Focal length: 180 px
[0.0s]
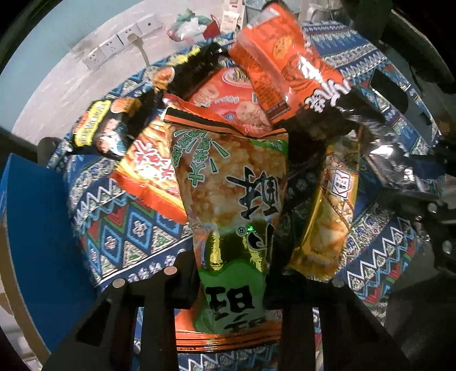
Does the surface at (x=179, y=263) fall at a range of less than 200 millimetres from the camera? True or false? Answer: True
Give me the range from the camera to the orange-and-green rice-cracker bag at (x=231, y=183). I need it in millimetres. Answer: It's roughly 76 millimetres from the lens.
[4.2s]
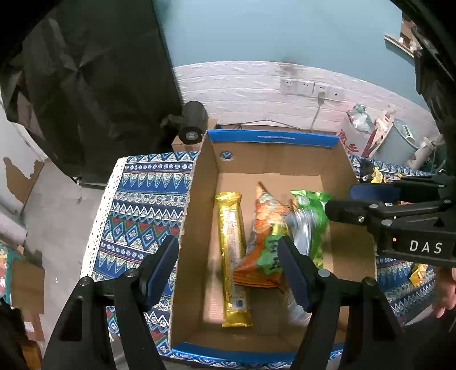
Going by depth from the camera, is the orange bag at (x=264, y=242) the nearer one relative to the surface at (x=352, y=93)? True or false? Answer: True
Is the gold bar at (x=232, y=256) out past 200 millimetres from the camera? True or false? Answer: True
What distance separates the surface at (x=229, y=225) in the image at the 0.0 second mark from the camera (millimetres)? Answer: It's 72 millimetres away.
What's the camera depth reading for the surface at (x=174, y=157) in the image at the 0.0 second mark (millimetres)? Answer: Roughly 83 millimetres from the viewpoint.
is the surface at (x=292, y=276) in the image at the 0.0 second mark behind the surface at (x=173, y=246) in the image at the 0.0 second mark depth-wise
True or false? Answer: False
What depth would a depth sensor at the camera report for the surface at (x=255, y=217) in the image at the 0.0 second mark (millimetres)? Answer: Somewhere near 75 millimetres.
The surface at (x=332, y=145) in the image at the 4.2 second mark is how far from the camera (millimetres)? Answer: Around 244 millimetres.
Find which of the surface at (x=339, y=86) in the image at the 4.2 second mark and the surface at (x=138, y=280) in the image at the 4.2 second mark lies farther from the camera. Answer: The surface at (x=339, y=86) in the image at the 4.2 second mark is further away.
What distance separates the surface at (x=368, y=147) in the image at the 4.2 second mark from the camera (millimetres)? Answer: It's roughly 615 millimetres from the lens.
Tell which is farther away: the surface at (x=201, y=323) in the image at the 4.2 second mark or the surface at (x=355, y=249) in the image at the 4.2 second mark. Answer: The farther one is the surface at (x=201, y=323) in the image at the 4.2 second mark.
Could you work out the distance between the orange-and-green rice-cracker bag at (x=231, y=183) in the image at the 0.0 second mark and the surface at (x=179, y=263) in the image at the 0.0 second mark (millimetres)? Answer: About 49 millimetres apart.
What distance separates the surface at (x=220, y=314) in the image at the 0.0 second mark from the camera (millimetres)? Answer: Depth: 68 millimetres.
